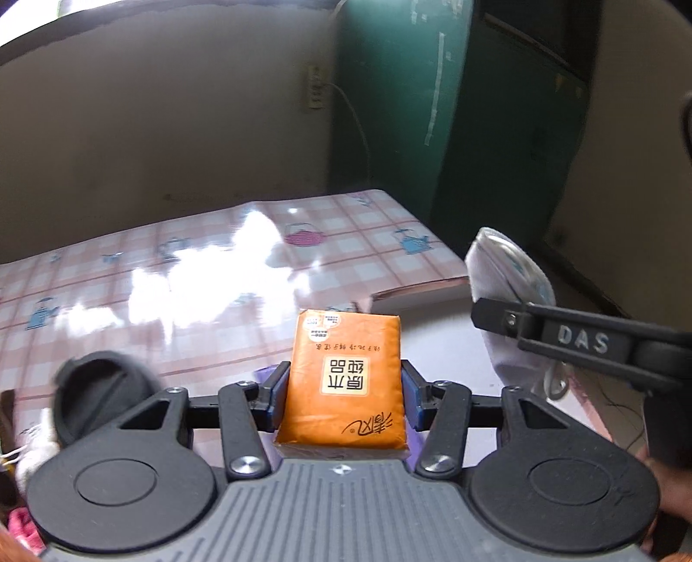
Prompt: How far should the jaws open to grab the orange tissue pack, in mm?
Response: 45 mm.

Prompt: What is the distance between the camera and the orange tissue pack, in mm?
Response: 118 mm.

